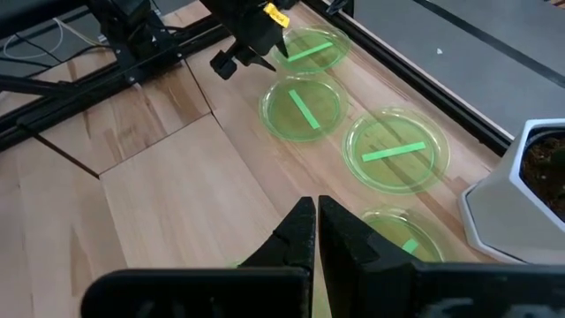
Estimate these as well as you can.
Question: Find the true width of the green plate at (395,142). Answer in metres. Roughly is fine.
Answer: 0.16 m

Question: Need depth of the green plate at (395,142) from the camera. Answer in metres. Roughly is fine.
Answer: 0.46 m

Question: What is the distance between the green plate at (395,142) and the white potted cactus at (513,204), measured point to point? Answer in metres. Roughly is fine.
Answer: 0.20 m

Question: Say the depth of the white potted cactus. Answer in metres. Roughly is fine.
Answer: 0.27 m

